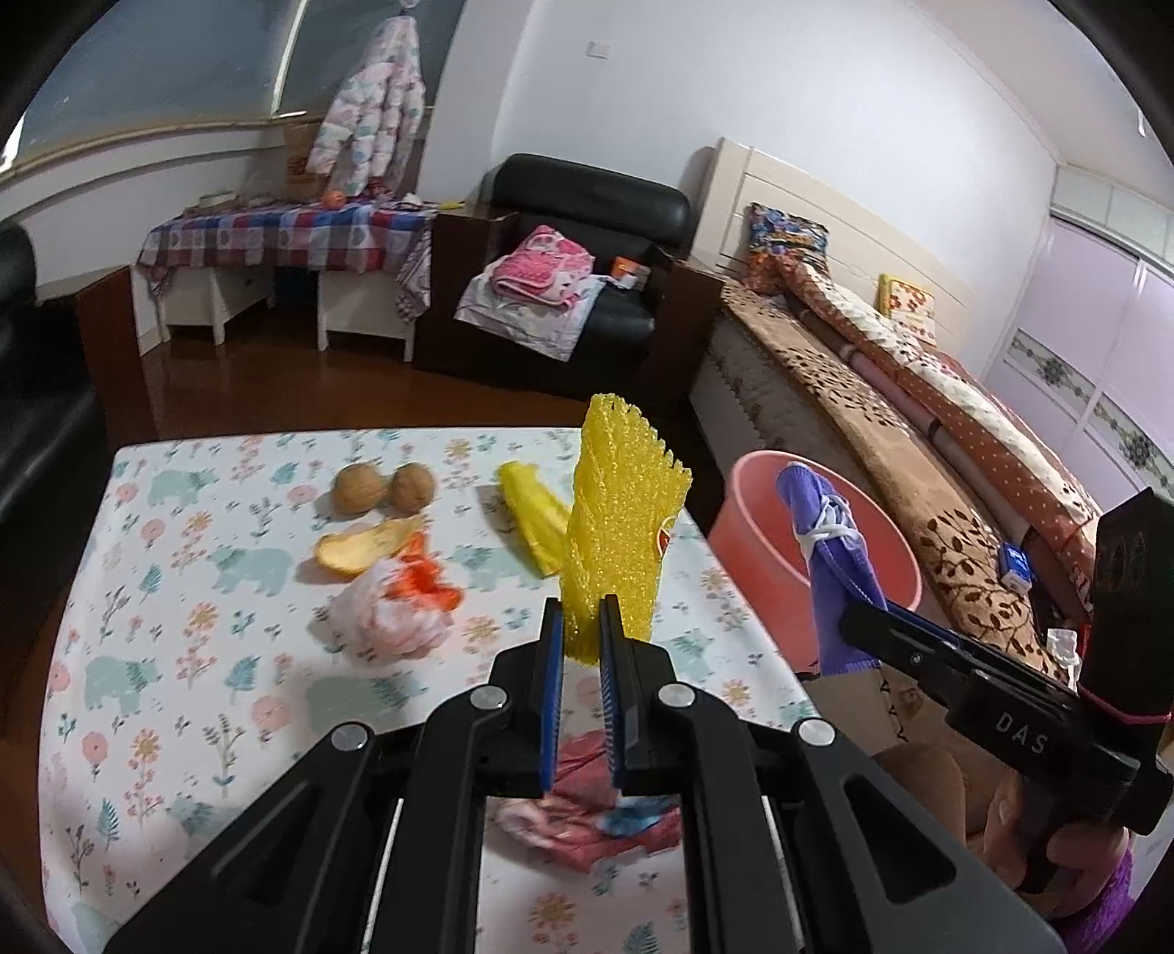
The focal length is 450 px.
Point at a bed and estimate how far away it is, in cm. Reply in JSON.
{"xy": [918, 441], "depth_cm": 71.5}
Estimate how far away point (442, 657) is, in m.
0.236
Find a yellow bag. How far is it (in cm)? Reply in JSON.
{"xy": [533, 525], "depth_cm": 30.7}
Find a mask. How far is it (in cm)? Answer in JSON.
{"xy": [830, 558], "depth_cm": 16.9}
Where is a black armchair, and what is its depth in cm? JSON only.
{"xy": [614, 323], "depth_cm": 130.3}
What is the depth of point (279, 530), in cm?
26.1
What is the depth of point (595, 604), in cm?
12.4
